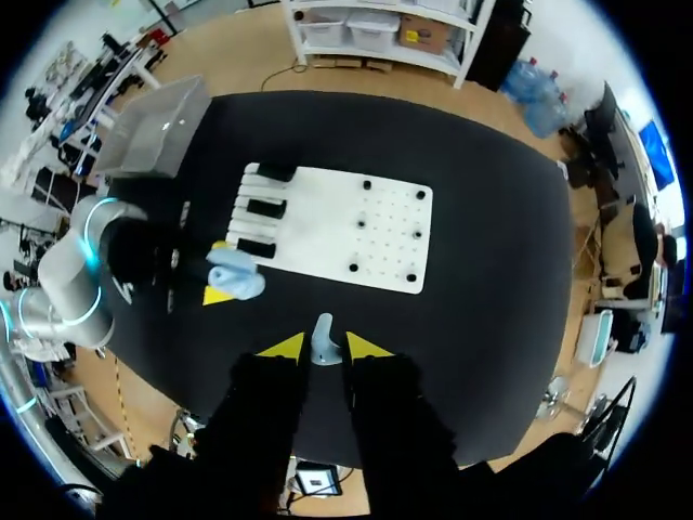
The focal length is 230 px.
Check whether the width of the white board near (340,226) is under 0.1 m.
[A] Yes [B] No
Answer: B
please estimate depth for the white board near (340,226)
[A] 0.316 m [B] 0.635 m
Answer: A
